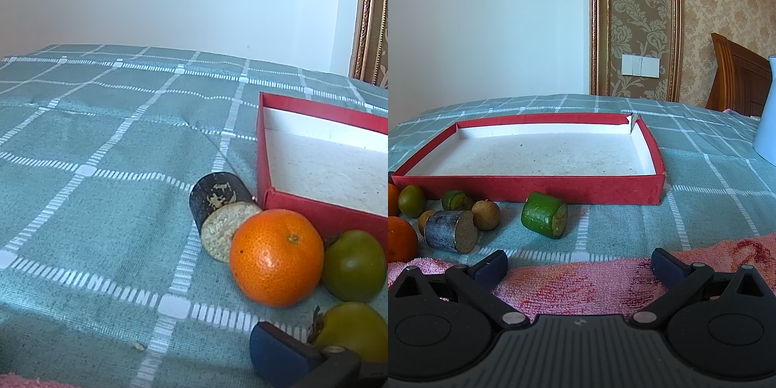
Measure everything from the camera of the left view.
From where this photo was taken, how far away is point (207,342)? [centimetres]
It's 14.6 cm away.
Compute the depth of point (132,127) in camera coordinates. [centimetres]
32.2 cm.
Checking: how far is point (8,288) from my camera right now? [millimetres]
Roughly 156 mm.
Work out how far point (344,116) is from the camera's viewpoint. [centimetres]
It's 33.6 cm away.
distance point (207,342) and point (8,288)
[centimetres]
9.0 cm
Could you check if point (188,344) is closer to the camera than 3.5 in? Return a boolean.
False
